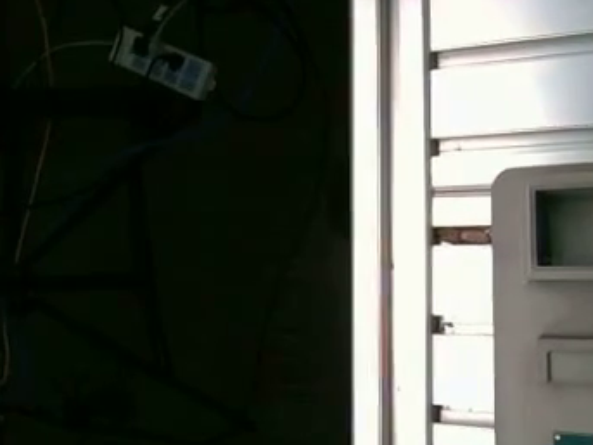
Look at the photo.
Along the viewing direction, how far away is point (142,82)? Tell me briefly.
Estimated at 125.0 cm.

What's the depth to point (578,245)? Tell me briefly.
Close to 25.7 cm.

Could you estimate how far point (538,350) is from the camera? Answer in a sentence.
The camera is 25.7 cm from point (538,350).

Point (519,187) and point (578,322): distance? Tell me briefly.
Best guess: 5.5 cm.

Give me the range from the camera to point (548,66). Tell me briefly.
Close to 27.6 cm.

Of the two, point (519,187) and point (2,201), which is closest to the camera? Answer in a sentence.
It looks like point (519,187) is nearer.

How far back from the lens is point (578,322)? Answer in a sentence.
It's about 25.5 cm away.

